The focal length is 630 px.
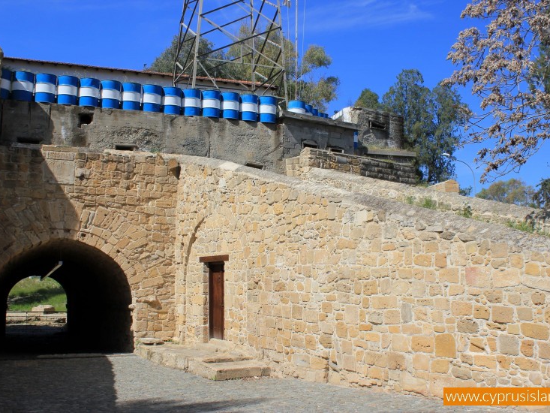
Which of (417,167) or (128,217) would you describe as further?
(417,167)

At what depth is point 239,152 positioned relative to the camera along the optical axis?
50.3 ft

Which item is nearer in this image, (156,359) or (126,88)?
(156,359)

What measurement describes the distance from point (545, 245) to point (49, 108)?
1136 centimetres

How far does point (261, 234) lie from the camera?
9.60 m

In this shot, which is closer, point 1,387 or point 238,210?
point 1,387

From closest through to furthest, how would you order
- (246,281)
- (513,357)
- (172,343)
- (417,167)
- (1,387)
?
(513,357), (1,387), (246,281), (172,343), (417,167)

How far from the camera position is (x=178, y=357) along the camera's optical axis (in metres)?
9.78

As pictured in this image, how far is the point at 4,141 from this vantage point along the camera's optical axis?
1333cm

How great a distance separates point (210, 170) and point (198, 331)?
2.92 metres

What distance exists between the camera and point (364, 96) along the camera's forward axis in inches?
1366

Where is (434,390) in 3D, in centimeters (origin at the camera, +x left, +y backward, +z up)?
(-162, -642, -188)

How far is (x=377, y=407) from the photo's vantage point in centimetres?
609

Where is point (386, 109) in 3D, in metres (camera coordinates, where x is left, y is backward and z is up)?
(-5.48, -31.17, 4.80)

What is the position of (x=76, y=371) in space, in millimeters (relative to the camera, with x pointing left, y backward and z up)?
(3078, -9914, -2551)

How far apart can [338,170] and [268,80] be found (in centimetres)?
528

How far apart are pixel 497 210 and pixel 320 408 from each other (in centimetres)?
467

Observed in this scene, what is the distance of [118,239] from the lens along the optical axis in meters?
12.3

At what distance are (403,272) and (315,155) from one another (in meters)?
7.60

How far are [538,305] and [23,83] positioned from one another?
11.8 metres

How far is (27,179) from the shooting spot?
38.8ft

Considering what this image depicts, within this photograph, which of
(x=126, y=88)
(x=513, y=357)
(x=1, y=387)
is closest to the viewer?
(x=513, y=357)

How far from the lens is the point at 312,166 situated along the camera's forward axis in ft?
46.5
